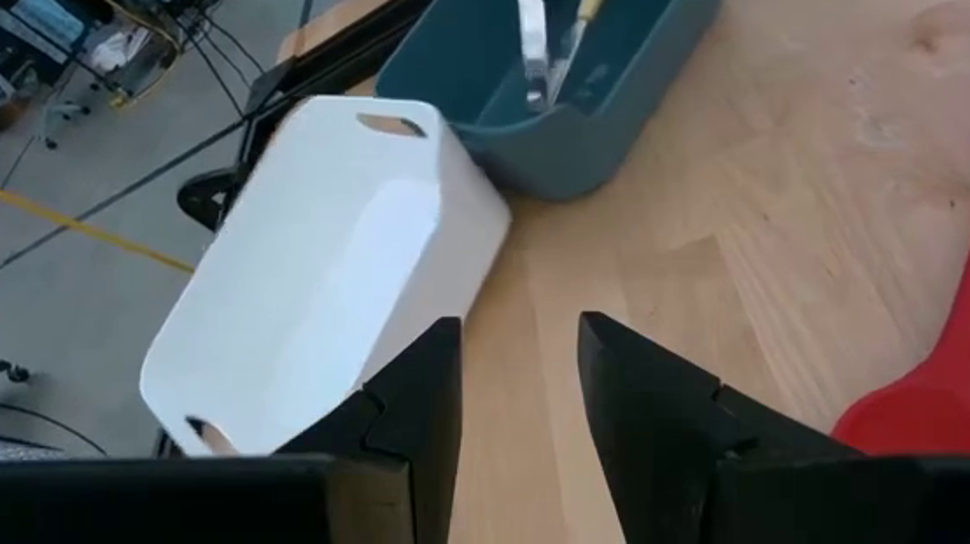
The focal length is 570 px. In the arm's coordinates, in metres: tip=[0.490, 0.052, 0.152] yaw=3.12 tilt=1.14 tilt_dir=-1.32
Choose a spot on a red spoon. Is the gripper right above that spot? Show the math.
Red spoon: pixel (921, 415)
Where the gripper would land: (702, 517)
Offset right in the image: about 0.077 m
Offset up in the image: about 0.017 m
Image right, in the arm's axes = (cos(yaw), sin(yaw)) = (cos(3.12), sin(3.12)) = (-1.000, 0.022)
Image up, in the arm's axes = (-sin(yaw), cos(yaw)) = (-0.022, -1.000)
Move = offset right * image right + offset up * image up = 0.077 * (-1.000, 0.022) + 0.017 * (-0.022, -1.000) = (-0.077, -0.015) m
Goal = tip + move = (0.490, 0.052) + (-0.077, -0.015) = (0.413, 0.037) m
Distance to move = sqrt((-0.077)^2 + (-0.015)^2) = 0.078 m
Lined up (within 0.02 m)? 0.078 >= 0.02, so no
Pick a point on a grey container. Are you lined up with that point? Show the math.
Grey container: pixel (548, 153)
Where the gripper would land: (702, 517)
Offset right in the image: about -0.021 m
Offset up in the image: about 0.163 m
Image right, in the arm's axes = (cos(yaw), sin(yaw)) = (cos(3.12), sin(3.12)) = (-1.000, 0.022)
Image up, in the arm's axes = (-sin(yaw), cos(yaw)) = (-0.022, -1.000)
Move = offset right * image right + offset up * image up = -0.021 * (-1.000, 0.022) + 0.163 * (-0.022, -1.000) = (0.017, -0.163) m
Goal = tip + move = (0.490, 0.052) + (0.017, -0.163) = (0.507, -0.111) m
Distance to move = sqrt(0.017^2 + (-0.163)^2) = 0.164 m
Lined up (within 0.02 m)? 0.164 >= 0.02, so no
